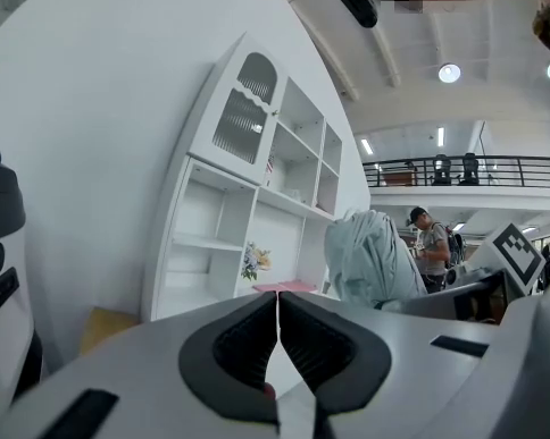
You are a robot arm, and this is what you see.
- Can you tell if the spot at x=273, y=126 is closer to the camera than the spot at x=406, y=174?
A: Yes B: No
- A
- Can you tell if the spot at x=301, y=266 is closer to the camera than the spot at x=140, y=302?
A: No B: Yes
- A
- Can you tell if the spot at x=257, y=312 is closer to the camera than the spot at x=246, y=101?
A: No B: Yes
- B
